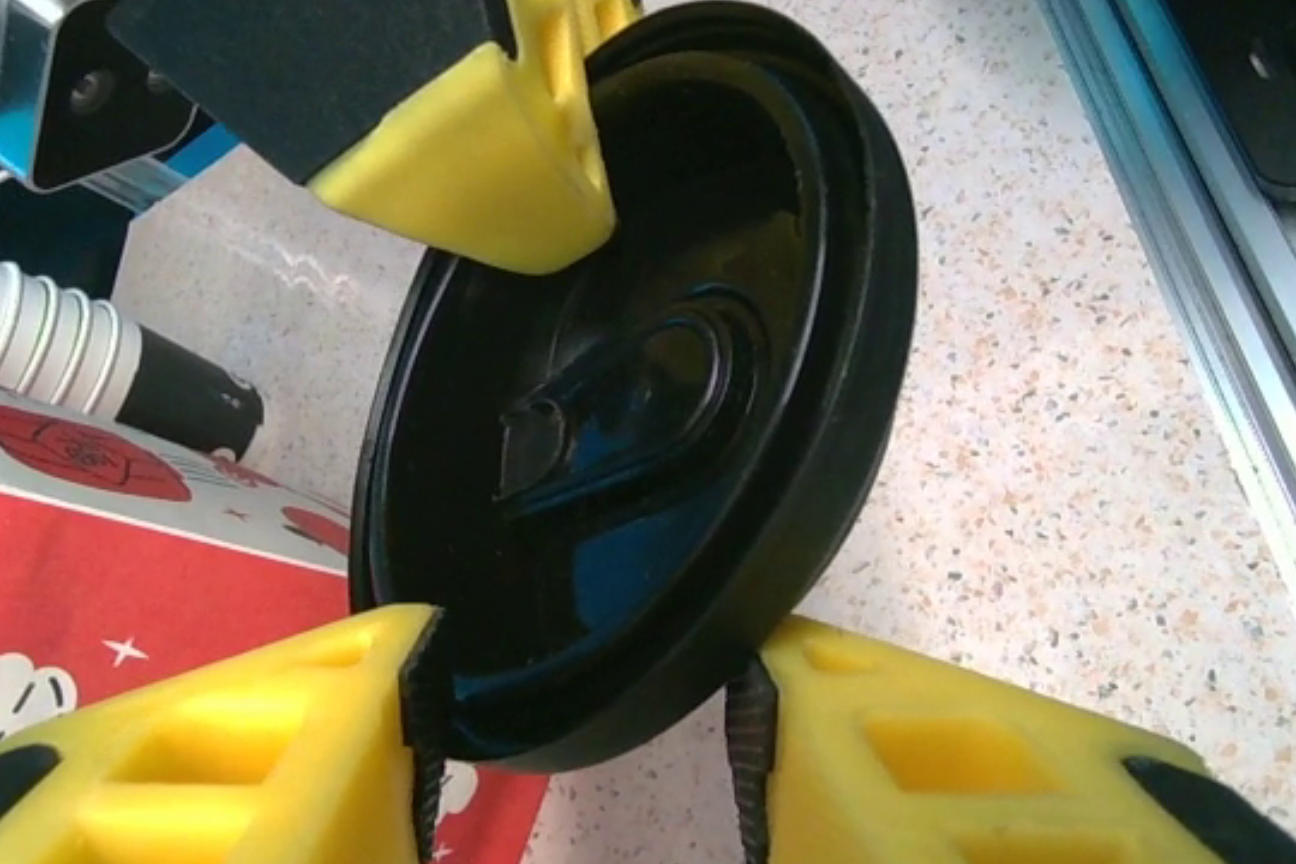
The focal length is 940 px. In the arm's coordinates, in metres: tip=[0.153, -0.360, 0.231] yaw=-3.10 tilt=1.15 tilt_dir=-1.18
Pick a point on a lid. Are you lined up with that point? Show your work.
Lid: pixel (622, 447)
Where the gripper would land, going straight down: (583, 656)
Gap right in the image ≈ -0.002 m
Gap up in the image ≈ 0.028 m
Image right, in the arm's axes = (cos(yaw), sin(yaw)) = (cos(-3.10), sin(-3.10)) = (-0.999, -0.042)
Image up, in the arm's axes = (-sin(yaw), cos(yaw)) = (0.042, -0.999)
Move = gap right × image right + gap up × image up = -0.002 × (-0.999, -0.042) + 0.028 × (0.042, -0.999) = (0.003, -0.028) m
New position = tip + move = (0.153, -0.360) + (0.003, -0.028) = (0.156, -0.388) m
Distance to move = √(0.003² + (-0.028)²) = 0.028 m
Lined up (within 0.02 m)? 0.028 ≥ 0.02, so no
